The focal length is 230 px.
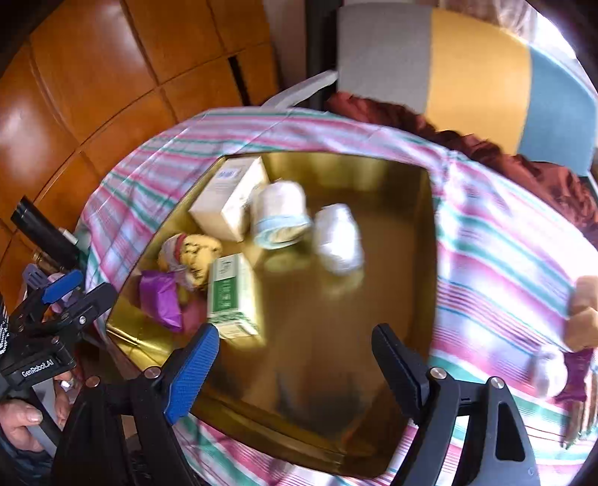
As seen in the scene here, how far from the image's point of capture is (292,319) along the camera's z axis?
195 mm

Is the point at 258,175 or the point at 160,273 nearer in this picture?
the point at 160,273

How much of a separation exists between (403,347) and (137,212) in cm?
45.4

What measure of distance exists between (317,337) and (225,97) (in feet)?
3.737

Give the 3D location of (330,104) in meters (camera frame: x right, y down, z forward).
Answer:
(0.071, -0.313, 0.450)

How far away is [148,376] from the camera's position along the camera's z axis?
0.061 m

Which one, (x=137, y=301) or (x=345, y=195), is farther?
(x=345, y=195)

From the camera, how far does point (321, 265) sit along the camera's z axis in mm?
223

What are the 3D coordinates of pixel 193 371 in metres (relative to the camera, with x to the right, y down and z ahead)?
(-0.043, 0.051, 0.075)

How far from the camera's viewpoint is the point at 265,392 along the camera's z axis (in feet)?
0.521

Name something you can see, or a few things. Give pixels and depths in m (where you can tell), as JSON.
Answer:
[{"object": "white ball", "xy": [549, 369]}, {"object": "gold tray", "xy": [375, 179], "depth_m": 0.254}, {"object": "yellow plush toy", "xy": [191, 251], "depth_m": 0.198}, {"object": "green-and-white box", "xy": [230, 296], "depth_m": 0.177}, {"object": "tan soft toy", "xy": [583, 318]}, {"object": "purple packet", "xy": [161, 299], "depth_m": 0.187}]

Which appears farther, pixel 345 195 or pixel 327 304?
pixel 345 195

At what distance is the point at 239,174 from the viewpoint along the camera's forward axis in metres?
0.254

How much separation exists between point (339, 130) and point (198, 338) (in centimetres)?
39.6

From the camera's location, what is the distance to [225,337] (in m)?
0.181

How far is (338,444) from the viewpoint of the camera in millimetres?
123

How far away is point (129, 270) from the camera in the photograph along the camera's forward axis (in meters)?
0.269

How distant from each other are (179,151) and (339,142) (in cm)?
38.8
